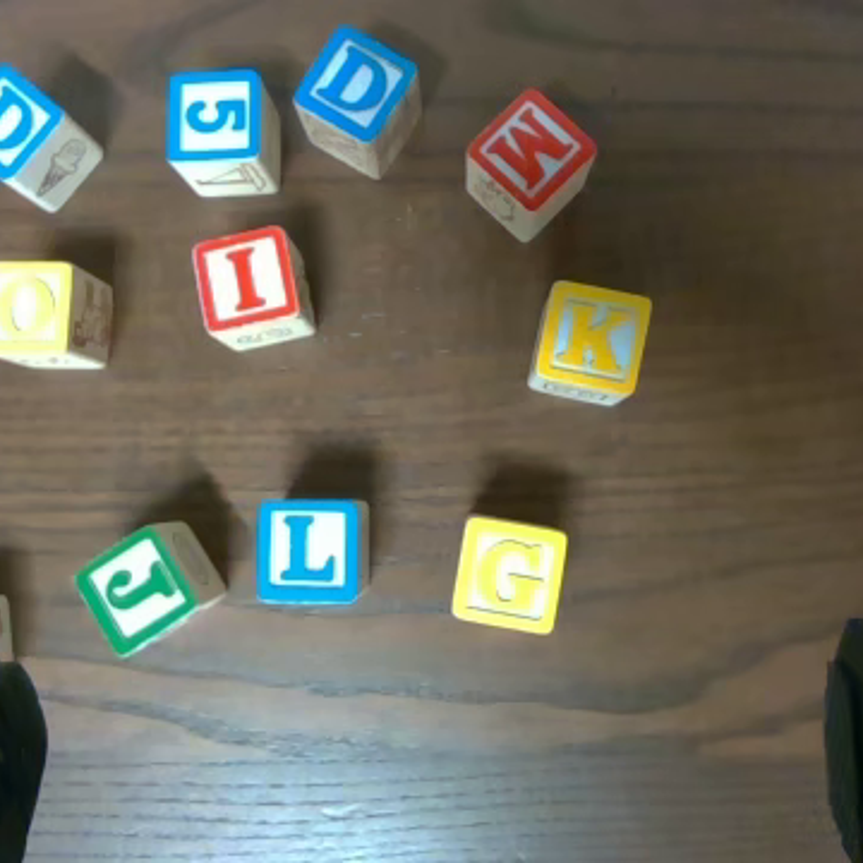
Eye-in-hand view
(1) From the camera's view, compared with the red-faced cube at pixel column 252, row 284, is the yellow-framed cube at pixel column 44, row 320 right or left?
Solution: left
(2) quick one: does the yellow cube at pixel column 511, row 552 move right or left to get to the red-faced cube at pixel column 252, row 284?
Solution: left
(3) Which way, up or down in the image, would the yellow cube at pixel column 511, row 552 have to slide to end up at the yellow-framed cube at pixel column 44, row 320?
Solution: up
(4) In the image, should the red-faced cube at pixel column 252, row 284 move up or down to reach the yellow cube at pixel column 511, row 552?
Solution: down
